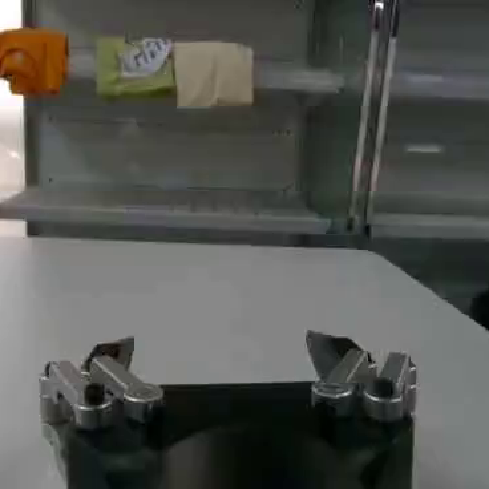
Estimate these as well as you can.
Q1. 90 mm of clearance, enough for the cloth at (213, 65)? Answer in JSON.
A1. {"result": false}

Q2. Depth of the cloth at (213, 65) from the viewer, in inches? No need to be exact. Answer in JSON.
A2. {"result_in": 42}

